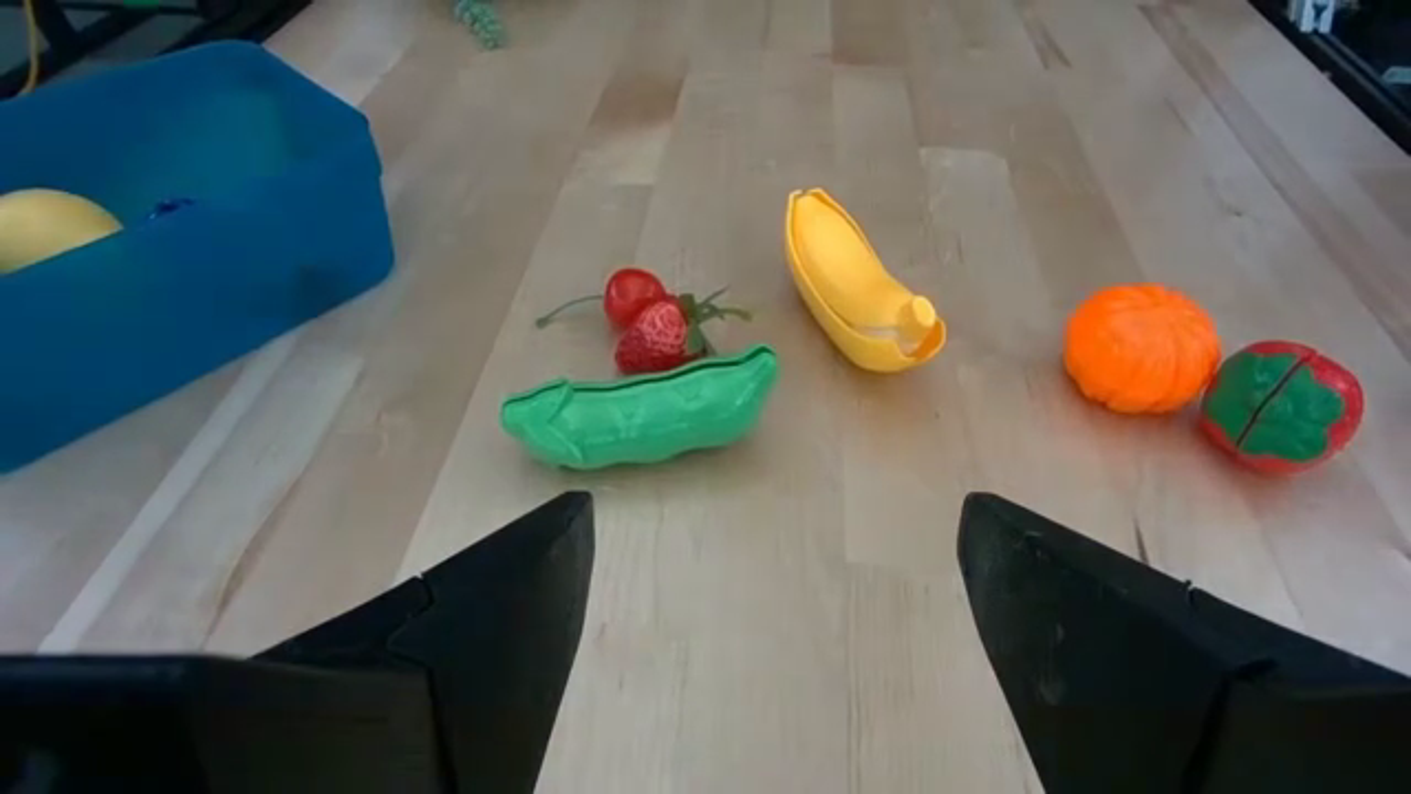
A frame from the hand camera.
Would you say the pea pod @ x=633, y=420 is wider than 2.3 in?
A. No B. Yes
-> A
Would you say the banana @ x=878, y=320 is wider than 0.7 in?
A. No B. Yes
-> B
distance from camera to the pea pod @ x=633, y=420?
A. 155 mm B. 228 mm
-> B
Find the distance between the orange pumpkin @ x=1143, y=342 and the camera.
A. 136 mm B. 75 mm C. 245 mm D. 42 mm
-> C
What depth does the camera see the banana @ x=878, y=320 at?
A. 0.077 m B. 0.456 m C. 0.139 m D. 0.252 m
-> D
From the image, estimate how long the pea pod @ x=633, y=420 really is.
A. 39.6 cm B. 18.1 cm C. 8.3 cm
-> C
